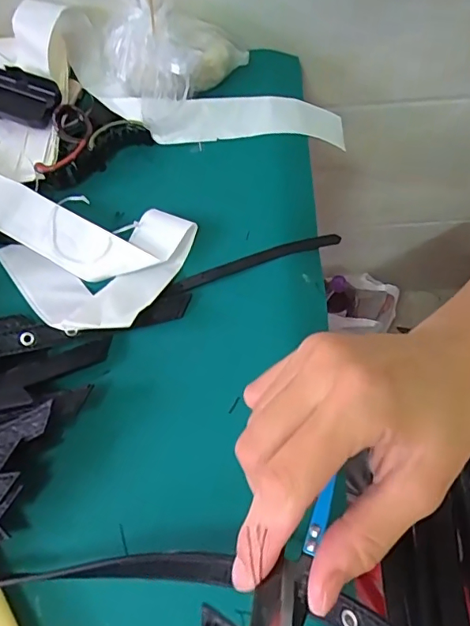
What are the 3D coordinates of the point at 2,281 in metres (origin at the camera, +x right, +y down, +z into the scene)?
(-0.201, -0.028, 0.440)

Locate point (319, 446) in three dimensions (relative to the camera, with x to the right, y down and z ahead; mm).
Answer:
(29, 44, 170)

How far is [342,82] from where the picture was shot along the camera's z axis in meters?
0.599

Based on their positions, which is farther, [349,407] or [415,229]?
[415,229]

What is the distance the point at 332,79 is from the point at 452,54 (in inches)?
5.62

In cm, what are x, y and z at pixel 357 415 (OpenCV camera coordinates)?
(4.2, 3.5, 17.1)

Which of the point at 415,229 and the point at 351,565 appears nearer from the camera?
the point at 351,565

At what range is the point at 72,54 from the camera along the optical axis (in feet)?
1.782

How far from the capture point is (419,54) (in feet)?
1.807

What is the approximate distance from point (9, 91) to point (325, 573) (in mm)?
533

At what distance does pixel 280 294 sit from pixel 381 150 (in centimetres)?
43.9

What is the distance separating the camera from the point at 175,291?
42.3 centimetres

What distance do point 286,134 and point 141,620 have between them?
0.425 metres

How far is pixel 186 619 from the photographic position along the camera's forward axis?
13.14 inches

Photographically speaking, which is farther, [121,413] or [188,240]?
[188,240]

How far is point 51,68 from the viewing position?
501 mm

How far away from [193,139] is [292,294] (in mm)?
197

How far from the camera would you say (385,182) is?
0.818 m

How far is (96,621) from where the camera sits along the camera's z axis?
1.114 ft

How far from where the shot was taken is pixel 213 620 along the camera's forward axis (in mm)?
177

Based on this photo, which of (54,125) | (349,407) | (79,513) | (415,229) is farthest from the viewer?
(415,229)

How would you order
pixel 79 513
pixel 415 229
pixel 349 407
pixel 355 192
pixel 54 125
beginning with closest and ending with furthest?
pixel 349 407, pixel 79 513, pixel 54 125, pixel 355 192, pixel 415 229

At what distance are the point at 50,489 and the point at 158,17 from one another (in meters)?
0.420
